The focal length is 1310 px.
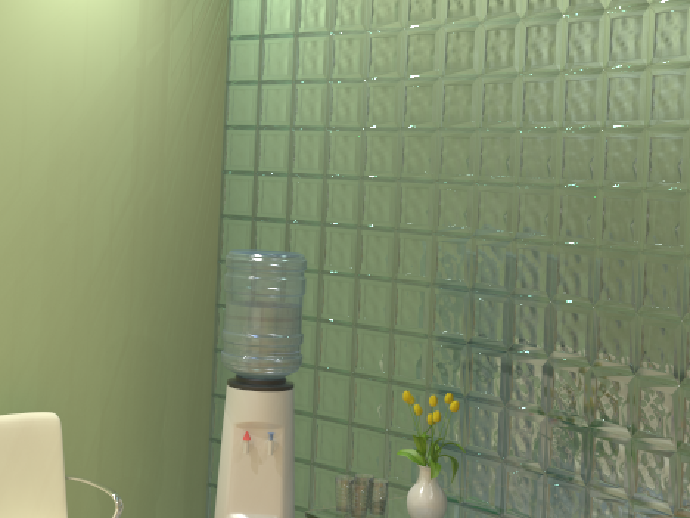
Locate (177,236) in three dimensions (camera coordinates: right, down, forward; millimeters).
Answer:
(-725, -96, 5641)

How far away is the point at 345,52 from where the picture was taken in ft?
17.6

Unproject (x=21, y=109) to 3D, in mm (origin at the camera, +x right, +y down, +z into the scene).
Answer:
(-1232, -565, 4886)

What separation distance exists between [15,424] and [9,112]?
3.79ft

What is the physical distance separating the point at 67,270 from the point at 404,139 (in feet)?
4.71

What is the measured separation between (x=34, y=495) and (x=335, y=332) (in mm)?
1402

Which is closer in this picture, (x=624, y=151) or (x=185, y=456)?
(x=624, y=151)

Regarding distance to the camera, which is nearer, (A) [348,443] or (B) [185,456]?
(A) [348,443]

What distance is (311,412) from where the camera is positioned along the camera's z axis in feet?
18.1

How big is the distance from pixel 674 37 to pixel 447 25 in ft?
3.50

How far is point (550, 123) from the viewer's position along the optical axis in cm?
464

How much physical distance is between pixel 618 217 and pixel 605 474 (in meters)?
0.85

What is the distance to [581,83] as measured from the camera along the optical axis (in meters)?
4.53

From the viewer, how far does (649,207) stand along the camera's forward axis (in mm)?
4282

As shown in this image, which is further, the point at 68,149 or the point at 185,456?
the point at 185,456

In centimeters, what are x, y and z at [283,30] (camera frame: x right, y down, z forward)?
(-26, -99, 559)

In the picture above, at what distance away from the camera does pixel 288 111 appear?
558 centimetres

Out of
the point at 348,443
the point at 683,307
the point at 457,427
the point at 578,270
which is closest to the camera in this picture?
the point at 683,307

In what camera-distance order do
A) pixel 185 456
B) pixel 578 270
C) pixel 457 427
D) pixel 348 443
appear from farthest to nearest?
1. pixel 185 456
2. pixel 348 443
3. pixel 457 427
4. pixel 578 270

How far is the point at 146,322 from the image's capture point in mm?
5528

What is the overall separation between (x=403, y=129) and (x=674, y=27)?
1301 millimetres

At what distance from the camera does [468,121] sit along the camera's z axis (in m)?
4.94

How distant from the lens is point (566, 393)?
4.60 meters
